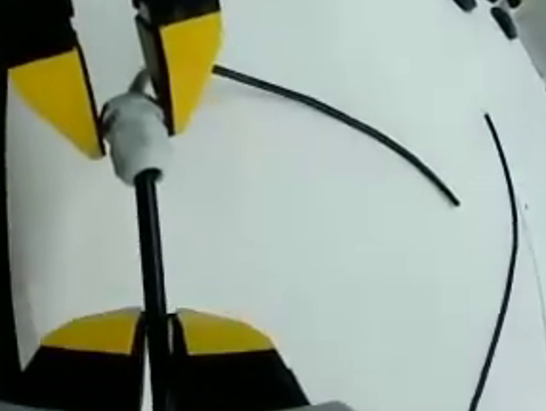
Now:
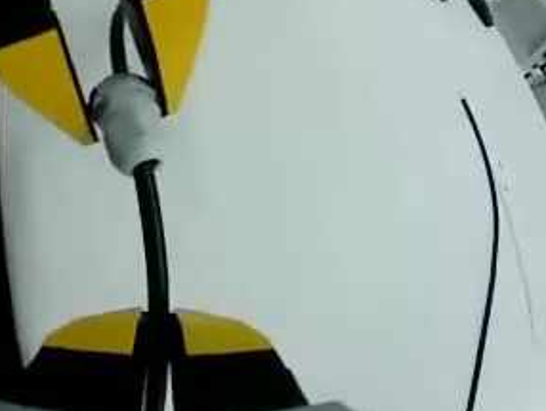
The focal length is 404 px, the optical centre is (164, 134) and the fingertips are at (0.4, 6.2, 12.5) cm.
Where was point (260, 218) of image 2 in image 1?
[269, 231]
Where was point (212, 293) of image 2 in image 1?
[217, 298]
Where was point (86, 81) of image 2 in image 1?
[100, 98]
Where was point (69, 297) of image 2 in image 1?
[77, 305]
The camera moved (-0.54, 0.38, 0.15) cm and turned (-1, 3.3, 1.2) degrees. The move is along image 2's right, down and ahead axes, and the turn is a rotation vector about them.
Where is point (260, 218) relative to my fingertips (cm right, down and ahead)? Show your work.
Match in image 1: (269, 231)
Lens distortion: too large to triangulate
Depth by eye ≈ 24.8 cm
Right of the camera ≈ 6.1 cm
Down from the camera ≈ 5.3 cm
From the fingertips = (right, down, depth) − fingertips = (6.1, 5.3, 24.8) − (0.4, 6.2, 12.5) = (5.7, -0.9, 12.3) cm
Would the fingertips close on that exact spot? no
